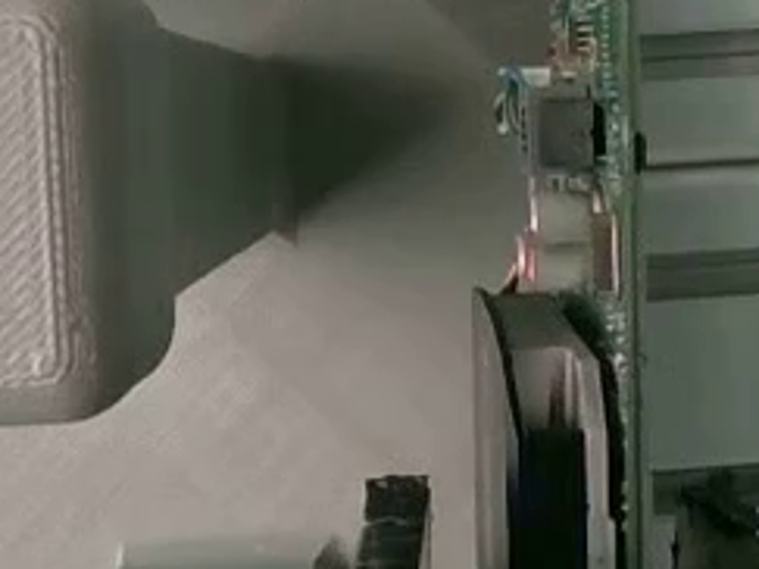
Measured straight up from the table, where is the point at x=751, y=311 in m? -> 0.000
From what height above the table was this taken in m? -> 0.219
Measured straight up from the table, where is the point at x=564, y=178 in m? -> 0.073
